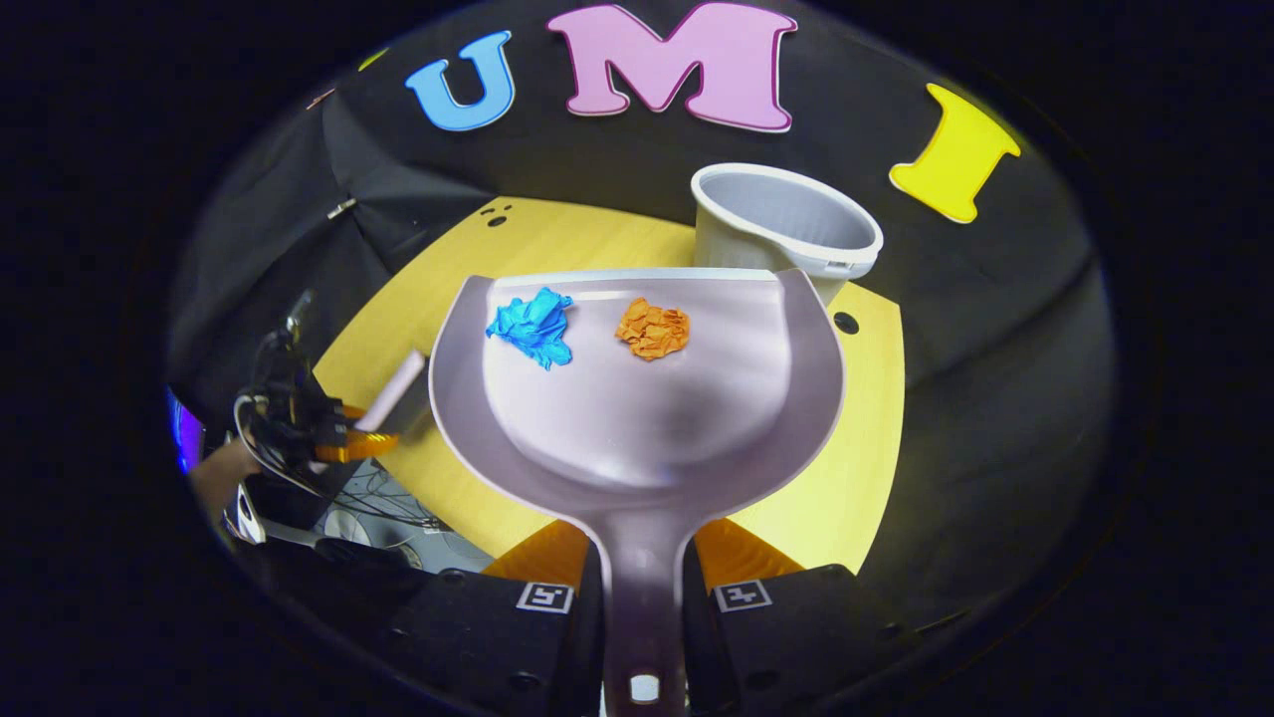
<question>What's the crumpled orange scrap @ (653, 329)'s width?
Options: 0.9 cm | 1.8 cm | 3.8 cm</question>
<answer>3.8 cm</answer>
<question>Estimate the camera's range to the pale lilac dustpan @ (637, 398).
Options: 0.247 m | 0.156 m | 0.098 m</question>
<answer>0.156 m</answer>
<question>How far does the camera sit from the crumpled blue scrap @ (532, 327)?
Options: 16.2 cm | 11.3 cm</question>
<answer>16.2 cm</answer>
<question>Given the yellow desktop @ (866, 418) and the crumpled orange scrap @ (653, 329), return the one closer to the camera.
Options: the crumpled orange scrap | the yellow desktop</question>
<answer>the crumpled orange scrap</answer>
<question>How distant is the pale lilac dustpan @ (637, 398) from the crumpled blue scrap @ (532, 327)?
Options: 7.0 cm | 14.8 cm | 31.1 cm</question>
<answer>7.0 cm</answer>
